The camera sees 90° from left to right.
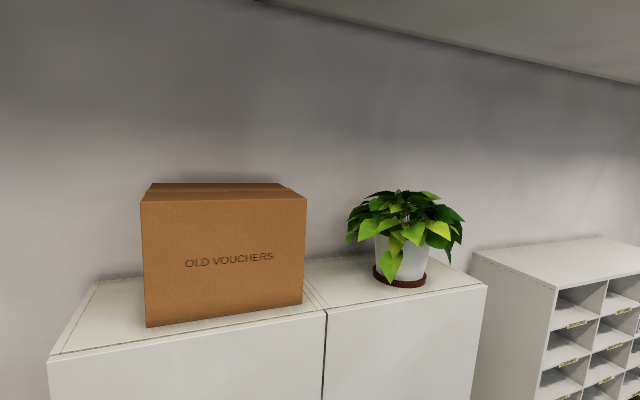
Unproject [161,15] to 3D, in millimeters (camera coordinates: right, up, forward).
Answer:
(-374, 435, 753)

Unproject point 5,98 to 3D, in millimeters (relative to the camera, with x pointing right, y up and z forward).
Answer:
(-665, 215, 675)

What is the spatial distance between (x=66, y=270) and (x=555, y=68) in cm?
180.4

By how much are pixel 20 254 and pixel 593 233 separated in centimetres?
227.6

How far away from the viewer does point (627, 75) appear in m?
1.366

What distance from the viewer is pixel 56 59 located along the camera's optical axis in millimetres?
695

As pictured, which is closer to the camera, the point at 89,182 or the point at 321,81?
the point at 89,182

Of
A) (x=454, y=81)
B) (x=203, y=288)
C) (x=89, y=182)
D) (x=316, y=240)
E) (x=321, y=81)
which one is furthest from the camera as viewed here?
(x=454, y=81)

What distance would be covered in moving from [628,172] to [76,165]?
92.50 inches

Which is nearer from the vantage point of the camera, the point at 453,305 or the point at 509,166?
the point at 453,305

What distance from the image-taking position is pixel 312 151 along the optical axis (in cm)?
96.3

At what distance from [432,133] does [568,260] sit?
77.4 cm

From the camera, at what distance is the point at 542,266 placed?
1.187m

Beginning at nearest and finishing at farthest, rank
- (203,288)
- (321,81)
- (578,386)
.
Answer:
(203,288) → (321,81) → (578,386)

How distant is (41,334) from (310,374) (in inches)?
26.23

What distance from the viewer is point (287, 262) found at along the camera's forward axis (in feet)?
2.305

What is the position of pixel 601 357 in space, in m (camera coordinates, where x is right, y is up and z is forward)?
(1.238, -0.693, 1.404)

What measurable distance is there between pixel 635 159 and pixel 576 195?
0.478 meters

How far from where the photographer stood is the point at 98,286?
76.9 centimetres

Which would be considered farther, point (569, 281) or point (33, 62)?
point (569, 281)

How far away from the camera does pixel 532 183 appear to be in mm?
1379

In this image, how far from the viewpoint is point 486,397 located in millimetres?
1267

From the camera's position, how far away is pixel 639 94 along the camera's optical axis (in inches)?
61.41
